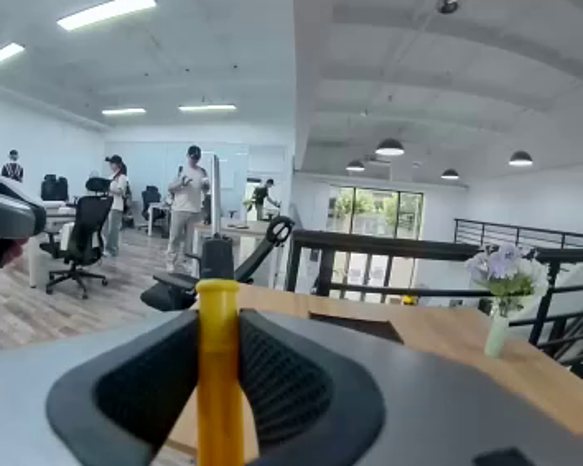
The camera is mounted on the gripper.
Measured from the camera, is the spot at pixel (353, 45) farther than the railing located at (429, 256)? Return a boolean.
True

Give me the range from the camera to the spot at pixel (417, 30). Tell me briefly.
The depth is 2.88 m.

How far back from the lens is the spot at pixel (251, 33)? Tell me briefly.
3.10 m.

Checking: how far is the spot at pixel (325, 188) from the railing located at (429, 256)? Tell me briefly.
~5.76 m

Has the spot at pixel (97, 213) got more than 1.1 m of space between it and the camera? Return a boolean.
True

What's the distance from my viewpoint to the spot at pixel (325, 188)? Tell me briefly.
Estimated at 6.80 m.

